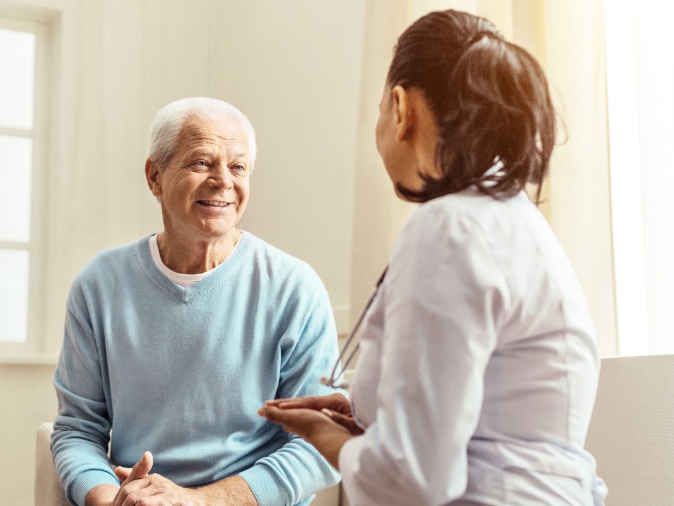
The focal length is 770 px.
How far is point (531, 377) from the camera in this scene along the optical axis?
0.80 meters

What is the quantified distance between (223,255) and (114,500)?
59 cm

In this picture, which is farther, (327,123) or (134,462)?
(327,123)

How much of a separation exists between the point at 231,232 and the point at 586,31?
3.04ft

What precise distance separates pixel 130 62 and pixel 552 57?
8.00 feet

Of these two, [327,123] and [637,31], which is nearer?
[637,31]

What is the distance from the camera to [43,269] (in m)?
3.45

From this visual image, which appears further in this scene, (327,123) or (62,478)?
(327,123)

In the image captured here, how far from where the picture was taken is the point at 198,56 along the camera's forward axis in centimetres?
383

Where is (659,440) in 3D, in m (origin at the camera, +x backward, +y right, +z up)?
(-1.27, 0.53, -0.31)

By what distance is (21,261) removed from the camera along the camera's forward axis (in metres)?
3.44

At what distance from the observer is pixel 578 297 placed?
2.79 ft

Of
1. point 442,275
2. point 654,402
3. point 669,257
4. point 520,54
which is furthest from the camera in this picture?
point 669,257

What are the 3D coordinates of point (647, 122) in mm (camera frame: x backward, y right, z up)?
(-1649, 665, 278)

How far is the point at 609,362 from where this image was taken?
138cm

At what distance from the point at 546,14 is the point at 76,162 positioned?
2.36 meters

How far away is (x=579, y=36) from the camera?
1727 millimetres

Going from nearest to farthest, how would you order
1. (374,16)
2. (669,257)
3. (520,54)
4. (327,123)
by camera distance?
(520,54) < (669,257) < (374,16) < (327,123)

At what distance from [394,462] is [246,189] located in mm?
1141

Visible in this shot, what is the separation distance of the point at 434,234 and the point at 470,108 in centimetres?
17

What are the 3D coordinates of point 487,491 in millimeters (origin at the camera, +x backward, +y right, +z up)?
(-775, 152, -240)

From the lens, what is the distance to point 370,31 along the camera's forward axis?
250 centimetres

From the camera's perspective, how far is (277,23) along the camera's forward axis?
3.48m
